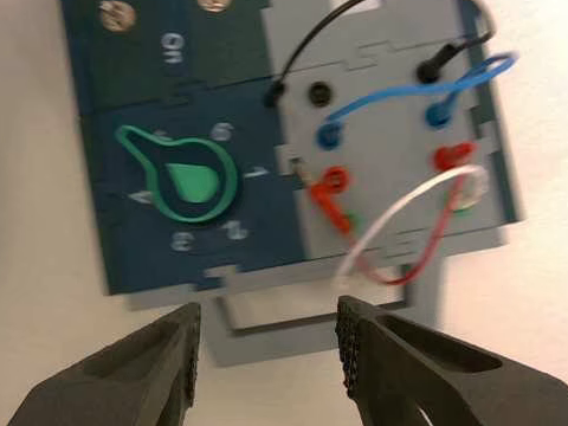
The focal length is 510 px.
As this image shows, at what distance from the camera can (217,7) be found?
268 mm

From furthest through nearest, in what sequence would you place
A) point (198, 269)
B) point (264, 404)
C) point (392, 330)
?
point (264, 404) → point (198, 269) → point (392, 330)

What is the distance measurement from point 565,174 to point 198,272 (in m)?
0.25

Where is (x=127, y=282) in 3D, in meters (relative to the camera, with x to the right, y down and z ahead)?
(-0.083, 0.036, 0.258)

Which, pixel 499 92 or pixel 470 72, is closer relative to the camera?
pixel 470 72

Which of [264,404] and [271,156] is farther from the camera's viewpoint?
[264,404]

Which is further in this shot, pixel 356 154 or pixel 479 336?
pixel 479 336

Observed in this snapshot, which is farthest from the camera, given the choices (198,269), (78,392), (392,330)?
(198,269)

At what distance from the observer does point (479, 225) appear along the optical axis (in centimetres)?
26.0

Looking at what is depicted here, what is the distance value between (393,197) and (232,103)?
0.316 feet

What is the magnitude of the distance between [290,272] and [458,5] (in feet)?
0.53

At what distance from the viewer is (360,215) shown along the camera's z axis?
0.26 meters

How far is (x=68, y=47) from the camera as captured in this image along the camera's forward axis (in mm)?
268

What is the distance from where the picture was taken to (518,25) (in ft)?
1.16

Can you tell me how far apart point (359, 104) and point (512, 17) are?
0.17m

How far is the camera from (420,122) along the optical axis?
10.40 inches

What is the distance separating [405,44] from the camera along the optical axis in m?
0.27

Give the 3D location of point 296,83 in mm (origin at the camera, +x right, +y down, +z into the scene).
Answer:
(6, -68, 266)

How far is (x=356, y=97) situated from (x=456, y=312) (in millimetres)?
167

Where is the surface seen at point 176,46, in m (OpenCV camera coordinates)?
(-0.058, -0.089, 0.268)

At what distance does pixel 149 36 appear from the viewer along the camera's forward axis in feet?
0.88

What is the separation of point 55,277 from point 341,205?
0.707 feet

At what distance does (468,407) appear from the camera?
78mm
